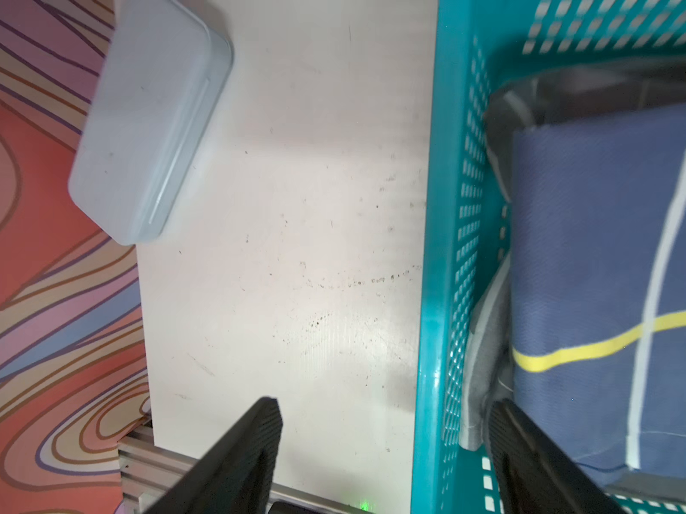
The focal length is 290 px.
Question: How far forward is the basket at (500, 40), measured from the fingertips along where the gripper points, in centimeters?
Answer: 14.8

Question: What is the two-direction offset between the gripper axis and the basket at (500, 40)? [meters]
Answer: 0.071 to the right / 0.117 up

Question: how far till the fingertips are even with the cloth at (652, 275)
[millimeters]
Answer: 56

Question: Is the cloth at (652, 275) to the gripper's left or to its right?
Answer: right

